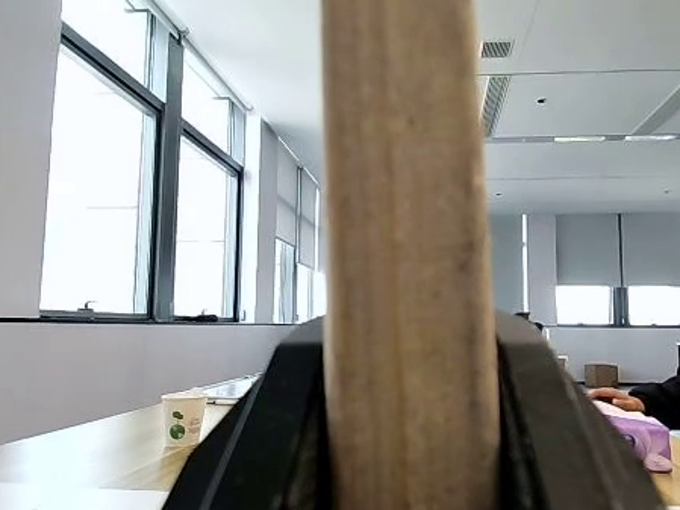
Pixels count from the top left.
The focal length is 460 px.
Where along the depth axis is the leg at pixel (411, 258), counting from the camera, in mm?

Around 60 mm.

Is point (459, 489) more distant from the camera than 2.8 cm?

Yes

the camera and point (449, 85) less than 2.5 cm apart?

No

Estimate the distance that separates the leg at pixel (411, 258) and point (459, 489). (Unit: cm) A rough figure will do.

3 cm or so.

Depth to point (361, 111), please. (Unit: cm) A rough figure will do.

I'd estimate 6 cm.

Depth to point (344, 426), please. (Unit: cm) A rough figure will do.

6 cm or so.

